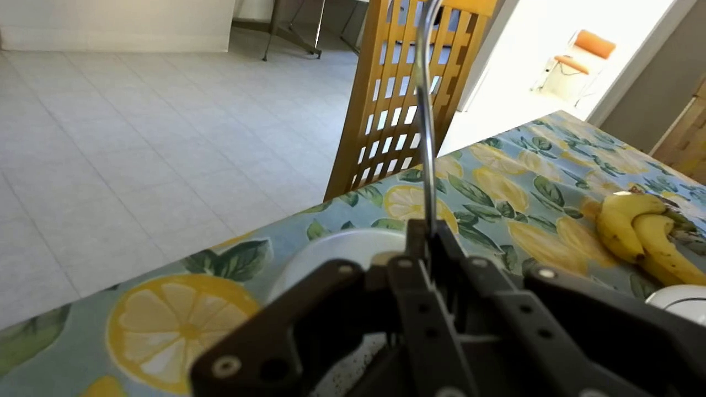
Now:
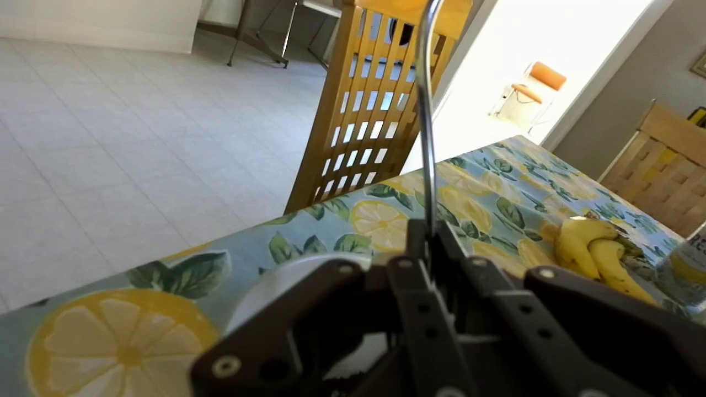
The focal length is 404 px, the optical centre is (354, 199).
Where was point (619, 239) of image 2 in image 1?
[667, 213]
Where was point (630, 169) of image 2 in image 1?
[686, 138]
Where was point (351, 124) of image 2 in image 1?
[384, 111]
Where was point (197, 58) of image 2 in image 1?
[234, 55]
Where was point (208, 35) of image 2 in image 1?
[243, 32]
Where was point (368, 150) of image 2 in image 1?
[403, 135]
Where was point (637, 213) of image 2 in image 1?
[693, 185]
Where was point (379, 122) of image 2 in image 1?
[413, 107]
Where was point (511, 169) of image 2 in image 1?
[550, 146]
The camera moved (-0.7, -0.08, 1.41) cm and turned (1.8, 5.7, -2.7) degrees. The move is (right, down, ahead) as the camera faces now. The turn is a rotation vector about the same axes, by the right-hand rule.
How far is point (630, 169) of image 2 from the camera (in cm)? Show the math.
In image 1: (686, 138)
Lens distortion: small
Corrected for the turn = (686, 138) rotated by (-1.8, -5.7, 2.7) degrees = (625, 168)
Disparity in x = 625 - 630 = -5 px, too small to triangulate
Depth ≈ 120.3 cm
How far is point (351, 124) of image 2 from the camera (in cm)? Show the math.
In image 1: (384, 111)
Lens distortion: small
Corrected for the turn = (384, 111) rotated by (-1.8, -5.7, 2.7) degrees = (347, 125)
Disparity in x = 347 - 351 = -4 px, too small to triangulate
Depth ≈ 79.9 cm
